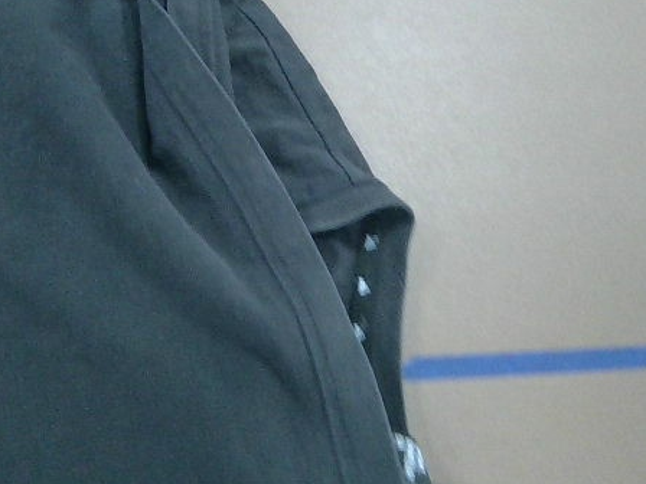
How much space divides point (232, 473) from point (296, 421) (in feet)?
0.099

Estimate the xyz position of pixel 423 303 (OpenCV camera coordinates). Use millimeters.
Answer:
(45, 27, 302)

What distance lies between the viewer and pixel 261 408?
26.2 cm

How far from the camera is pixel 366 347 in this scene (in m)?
0.281

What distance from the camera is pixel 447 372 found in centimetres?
29.4

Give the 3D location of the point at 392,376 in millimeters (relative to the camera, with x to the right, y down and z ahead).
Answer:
(29, 55, 279)

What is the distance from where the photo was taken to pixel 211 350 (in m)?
0.265

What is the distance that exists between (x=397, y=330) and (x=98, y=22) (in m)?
0.198

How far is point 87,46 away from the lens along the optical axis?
0.984 ft

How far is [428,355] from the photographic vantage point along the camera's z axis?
29.5 cm

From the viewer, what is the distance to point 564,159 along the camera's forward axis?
337 millimetres

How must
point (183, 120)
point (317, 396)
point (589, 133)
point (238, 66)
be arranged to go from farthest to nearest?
point (589, 133) → point (238, 66) → point (183, 120) → point (317, 396)

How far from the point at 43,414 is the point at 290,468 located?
9.6 cm

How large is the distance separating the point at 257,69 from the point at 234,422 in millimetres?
161

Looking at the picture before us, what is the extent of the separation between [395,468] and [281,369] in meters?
0.057

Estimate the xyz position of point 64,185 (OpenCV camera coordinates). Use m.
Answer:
(-0.111, -0.024, 0.280)

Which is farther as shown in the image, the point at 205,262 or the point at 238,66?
the point at 238,66

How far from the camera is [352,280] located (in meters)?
0.291

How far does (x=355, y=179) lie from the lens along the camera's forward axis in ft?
0.976

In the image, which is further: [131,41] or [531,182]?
[531,182]

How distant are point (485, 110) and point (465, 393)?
0.467 ft

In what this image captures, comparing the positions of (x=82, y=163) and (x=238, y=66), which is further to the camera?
(x=238, y=66)

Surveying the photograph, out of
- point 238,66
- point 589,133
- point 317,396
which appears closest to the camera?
point 317,396
